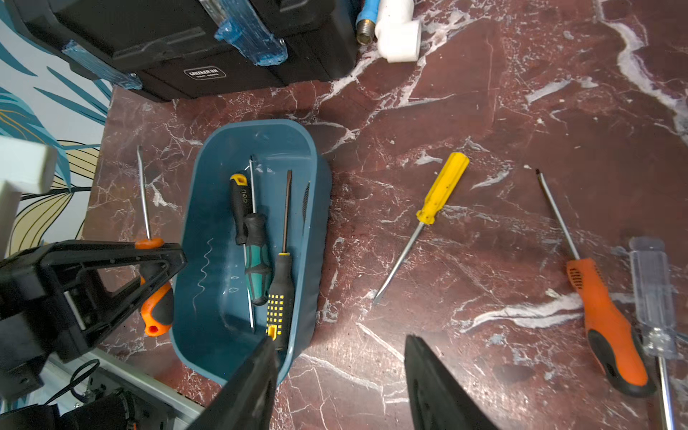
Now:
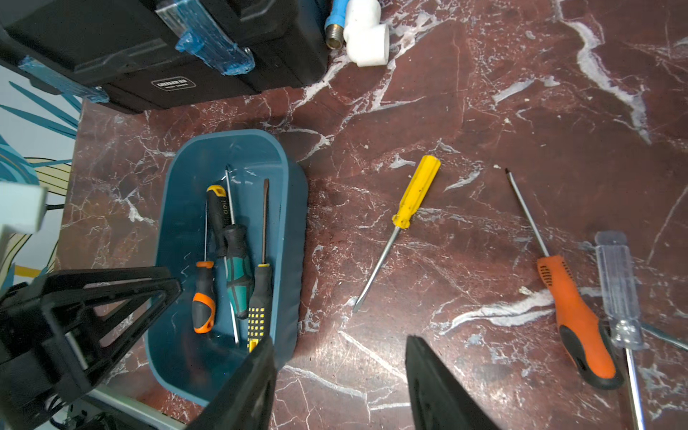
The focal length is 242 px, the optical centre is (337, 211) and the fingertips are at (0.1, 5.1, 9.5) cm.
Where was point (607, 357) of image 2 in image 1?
[639, 364]
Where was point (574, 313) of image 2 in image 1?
[605, 318]
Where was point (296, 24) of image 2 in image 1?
[332, 17]
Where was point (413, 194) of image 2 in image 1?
[440, 191]
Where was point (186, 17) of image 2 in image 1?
[227, 6]
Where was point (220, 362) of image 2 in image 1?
[238, 345]
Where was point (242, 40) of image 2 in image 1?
[279, 31]
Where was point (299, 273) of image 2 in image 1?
[320, 263]
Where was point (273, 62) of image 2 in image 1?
[305, 54]
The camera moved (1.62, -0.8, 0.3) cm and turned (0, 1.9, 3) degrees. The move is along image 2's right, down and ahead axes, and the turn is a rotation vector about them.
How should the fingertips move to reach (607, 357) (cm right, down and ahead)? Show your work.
Match in image 1: (639, 364)
Lens distortion: small
Without the rotation = (639, 364) rotated by (0, -1.9, -3) degrees = (626, 343)
Shift in x = 626 - 607 = 19 px
Pixels from centre = 626 - 337 = 289 px
Depth = (focal length * move right - pixels from centre * move ahead) / shift = (242 * 1.62 - 289 * 0.3) / 19 = (392.04 - 86.7) / 19 = 305.34 / 19 = 16.1 cm
Right of the camera: about 18.0 cm
Down from the camera: about 9.1 cm
Offset = (right, down, depth) - fingertips = (18.0, 9.1, 16.1) - (0.1, 5.1, 9.5) = (17.9, 4.0, 6.6) cm
Would the fingertips close on that exact spot? no
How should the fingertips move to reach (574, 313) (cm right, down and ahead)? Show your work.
Match in image 1: (605, 318)
Lens distortion: small
Without the rotation = (605, 318) rotated by (0, -1.9, -3) degrees = (593, 301)
Shift in x = 593 - 574 = 19 px
Pixels from centre = 593 - 337 = 256 px
Depth = (focal length * move right - pixels from centre * move ahead) / shift = (242 * 1.62 - 256 * 0.3) / 19 = (392.04 - 76.8) / 19 = 315.24 / 19 = 16.6 cm
Right of the camera: about 16.3 cm
Down from the camera: about 6.6 cm
Offset = (right, down, depth) - fingertips = (16.3, 6.6, 16.6) - (0.1, 5.1, 9.5) = (16.2, 1.5, 7.1) cm
Would the fingertips close on that exact spot? no
